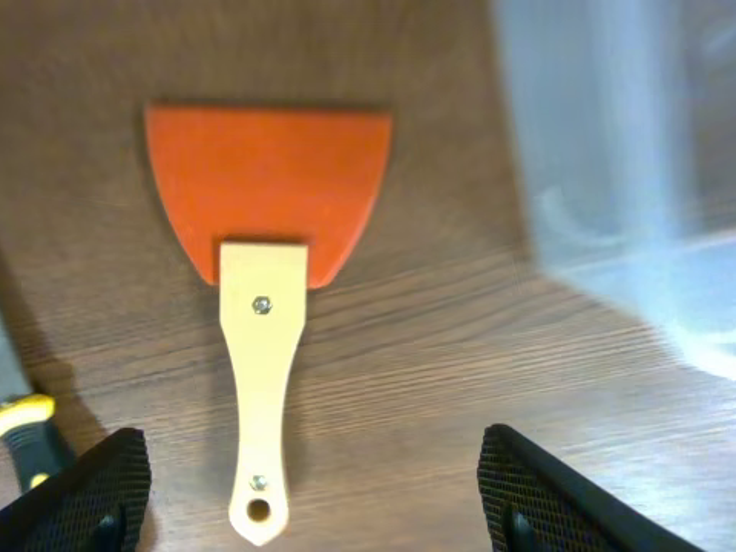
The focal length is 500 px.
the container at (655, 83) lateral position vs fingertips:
Right by 137 mm
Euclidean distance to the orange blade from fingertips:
129 mm
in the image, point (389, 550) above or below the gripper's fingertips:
Below
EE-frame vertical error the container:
Up by 55 mm
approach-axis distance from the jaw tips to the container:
143 mm
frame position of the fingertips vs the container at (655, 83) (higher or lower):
Lower
